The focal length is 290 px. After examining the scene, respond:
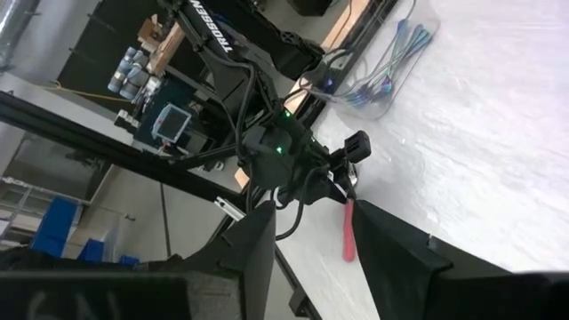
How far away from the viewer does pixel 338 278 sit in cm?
46.2

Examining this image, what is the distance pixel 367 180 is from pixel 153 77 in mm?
2427

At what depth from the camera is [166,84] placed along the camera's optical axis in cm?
241.8

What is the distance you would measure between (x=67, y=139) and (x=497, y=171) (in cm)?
64.6

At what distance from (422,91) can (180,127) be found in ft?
7.867

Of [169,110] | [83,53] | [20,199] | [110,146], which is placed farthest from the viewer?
[83,53]

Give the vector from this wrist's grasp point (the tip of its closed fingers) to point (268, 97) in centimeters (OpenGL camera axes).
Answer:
(-3.5, 10.8, -28.9)

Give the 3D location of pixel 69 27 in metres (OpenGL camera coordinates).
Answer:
(-2.957, 1.846, -3.885)

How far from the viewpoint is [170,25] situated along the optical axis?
9.010 feet

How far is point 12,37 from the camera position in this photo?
3.813m

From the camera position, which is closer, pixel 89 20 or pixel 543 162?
pixel 543 162

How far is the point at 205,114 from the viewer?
9.260ft

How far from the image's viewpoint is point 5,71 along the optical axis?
13.084ft

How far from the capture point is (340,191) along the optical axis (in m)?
0.512

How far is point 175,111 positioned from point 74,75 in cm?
258.9

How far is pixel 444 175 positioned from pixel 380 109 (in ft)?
0.603

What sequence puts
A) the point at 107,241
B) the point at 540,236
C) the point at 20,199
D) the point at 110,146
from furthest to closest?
the point at 107,241 > the point at 20,199 > the point at 110,146 > the point at 540,236

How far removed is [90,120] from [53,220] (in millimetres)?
1789

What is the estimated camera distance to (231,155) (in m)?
0.631

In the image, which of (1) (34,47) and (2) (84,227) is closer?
(1) (34,47)

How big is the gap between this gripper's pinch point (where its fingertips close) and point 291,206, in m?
0.516

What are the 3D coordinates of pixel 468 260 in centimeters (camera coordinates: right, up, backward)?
(4.0, -2.1, -6.1)

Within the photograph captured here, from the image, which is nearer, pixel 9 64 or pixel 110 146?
pixel 110 146

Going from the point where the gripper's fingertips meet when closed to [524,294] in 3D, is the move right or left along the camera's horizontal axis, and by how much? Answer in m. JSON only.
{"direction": "right", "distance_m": 0.022}

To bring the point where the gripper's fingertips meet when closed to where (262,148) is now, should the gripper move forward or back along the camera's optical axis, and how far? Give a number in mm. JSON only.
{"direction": "forward", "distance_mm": 262}

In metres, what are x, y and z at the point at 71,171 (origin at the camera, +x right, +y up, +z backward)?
(-3.537, -0.154, -4.691)

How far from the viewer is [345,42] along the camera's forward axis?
0.691 meters
